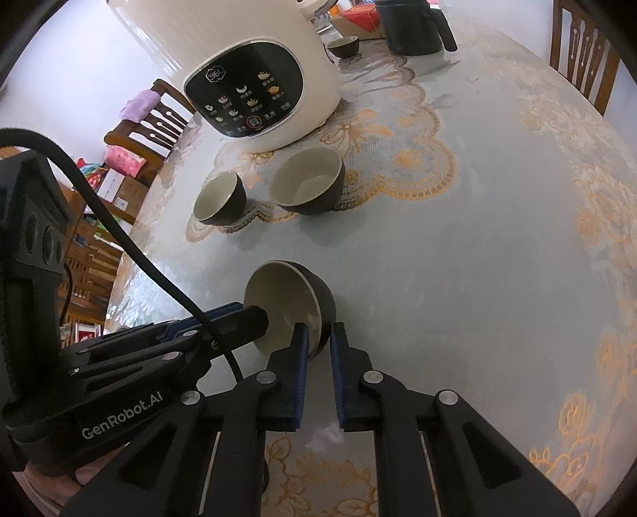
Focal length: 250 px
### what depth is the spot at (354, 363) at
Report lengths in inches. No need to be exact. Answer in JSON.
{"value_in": 3}

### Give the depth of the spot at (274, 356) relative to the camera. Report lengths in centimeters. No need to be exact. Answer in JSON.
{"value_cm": 9}

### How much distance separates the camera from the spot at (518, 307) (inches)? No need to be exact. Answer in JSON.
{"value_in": 4}

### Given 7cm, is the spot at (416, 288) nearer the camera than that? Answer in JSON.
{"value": false}

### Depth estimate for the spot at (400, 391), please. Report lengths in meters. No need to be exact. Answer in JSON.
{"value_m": 0.07}

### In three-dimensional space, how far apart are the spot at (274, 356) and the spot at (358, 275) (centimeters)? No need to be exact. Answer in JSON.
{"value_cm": 9}

